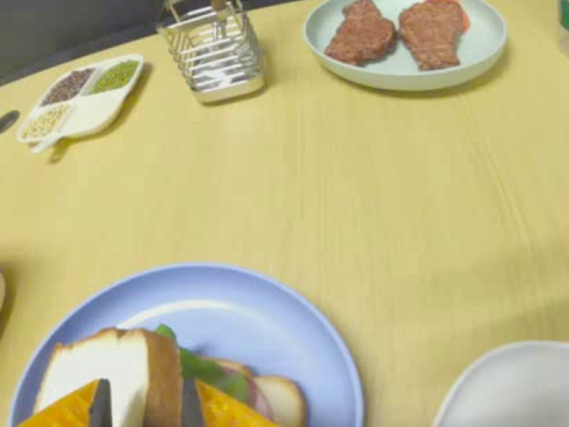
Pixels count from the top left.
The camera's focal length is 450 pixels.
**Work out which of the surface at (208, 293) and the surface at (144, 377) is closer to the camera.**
the surface at (144, 377)

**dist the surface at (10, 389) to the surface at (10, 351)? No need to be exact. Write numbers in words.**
four centimetres

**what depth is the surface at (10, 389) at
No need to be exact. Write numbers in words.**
twenty-five centimetres

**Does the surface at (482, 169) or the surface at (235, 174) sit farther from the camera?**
the surface at (235, 174)

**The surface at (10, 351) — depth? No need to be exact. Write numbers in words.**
twenty-eight centimetres

